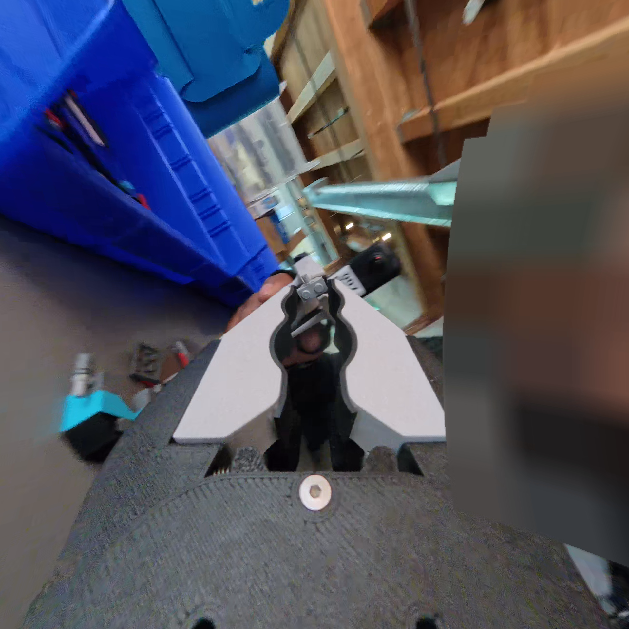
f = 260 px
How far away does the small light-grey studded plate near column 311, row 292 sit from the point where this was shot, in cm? Maybe 14.5 cm.
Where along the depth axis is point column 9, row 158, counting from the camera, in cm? 9.4 cm.
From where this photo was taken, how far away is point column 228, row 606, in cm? 3.8 cm from the camera.
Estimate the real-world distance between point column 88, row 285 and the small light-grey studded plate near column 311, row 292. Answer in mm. The distance is about 134 mm.
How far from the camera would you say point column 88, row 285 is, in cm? Depth: 15.7 cm.
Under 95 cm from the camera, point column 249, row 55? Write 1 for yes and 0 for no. 1
